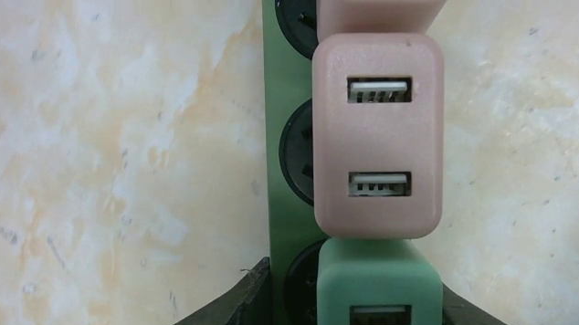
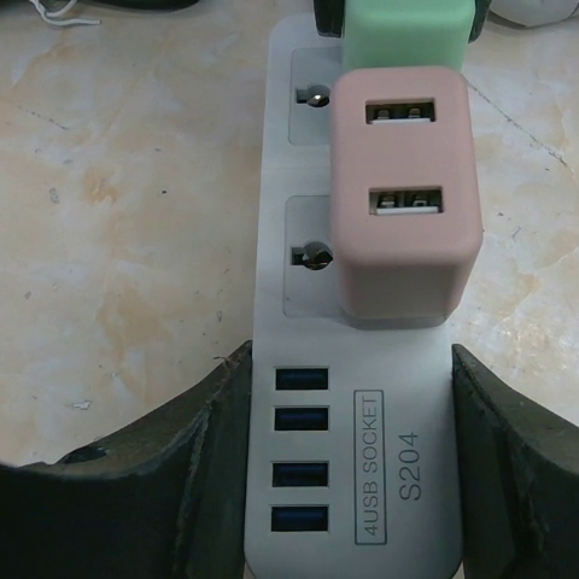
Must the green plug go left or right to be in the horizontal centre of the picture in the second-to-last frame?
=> Left.
